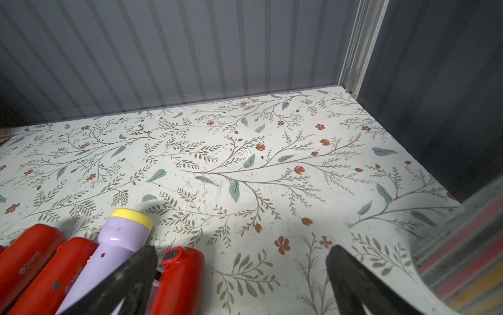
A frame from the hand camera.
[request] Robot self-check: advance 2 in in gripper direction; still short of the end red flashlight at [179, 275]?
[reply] nope
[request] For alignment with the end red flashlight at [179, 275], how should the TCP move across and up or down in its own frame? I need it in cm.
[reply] left 5.7 cm and down 6.9 cm
